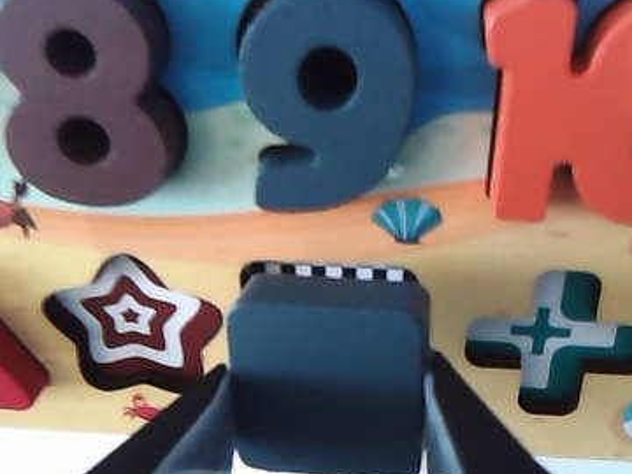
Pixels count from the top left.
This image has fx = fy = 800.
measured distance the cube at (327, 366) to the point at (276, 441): 0.6 inches
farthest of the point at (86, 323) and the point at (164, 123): The point at (86, 323)
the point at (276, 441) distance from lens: 4.9 inches
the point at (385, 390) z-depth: 4.6 inches
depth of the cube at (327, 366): 4.6 inches
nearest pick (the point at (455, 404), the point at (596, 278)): The point at (455, 404)
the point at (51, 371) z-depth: 6.8 inches
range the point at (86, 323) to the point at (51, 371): 0.5 inches
